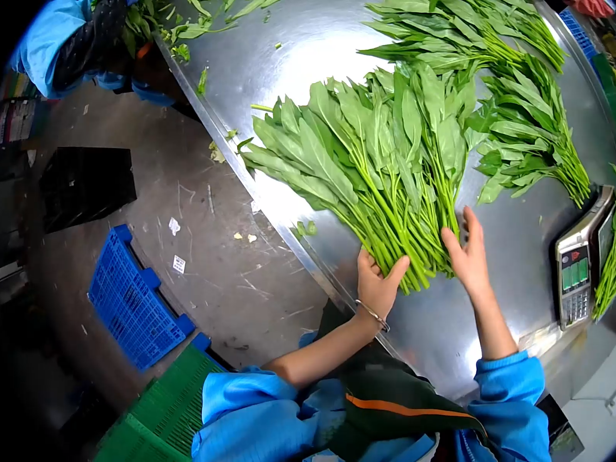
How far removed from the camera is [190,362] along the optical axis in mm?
1318

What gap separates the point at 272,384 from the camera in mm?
230

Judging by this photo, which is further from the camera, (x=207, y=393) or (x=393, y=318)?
(x=393, y=318)

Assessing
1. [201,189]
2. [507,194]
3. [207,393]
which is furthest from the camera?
[201,189]

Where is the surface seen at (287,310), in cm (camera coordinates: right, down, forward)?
(-13.1, 48.2, 137.7)

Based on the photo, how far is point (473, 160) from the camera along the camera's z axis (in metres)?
0.36

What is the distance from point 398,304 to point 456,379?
36.6 cm

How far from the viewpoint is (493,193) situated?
357 mm

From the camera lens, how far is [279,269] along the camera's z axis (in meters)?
1.31

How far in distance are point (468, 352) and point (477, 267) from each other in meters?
0.34

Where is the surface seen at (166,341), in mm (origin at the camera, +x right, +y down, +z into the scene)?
(-1171, 889, 1520)

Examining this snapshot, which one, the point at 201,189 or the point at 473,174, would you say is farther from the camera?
the point at 201,189

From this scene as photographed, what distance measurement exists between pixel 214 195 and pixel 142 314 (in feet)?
3.95

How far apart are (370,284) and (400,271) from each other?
0.05 metres

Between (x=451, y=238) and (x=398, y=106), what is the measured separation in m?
0.22

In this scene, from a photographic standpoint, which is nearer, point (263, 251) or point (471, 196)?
point (471, 196)

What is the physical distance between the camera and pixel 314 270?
1.354ft

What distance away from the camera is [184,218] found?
137.2 cm

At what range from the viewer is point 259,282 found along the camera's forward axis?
136.2 cm

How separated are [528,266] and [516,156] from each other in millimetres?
267

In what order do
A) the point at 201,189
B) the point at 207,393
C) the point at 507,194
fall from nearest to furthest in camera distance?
the point at 207,393, the point at 507,194, the point at 201,189

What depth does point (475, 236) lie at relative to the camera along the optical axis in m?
0.29

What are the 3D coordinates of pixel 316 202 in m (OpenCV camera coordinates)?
(0.014, -0.048, 0.394)
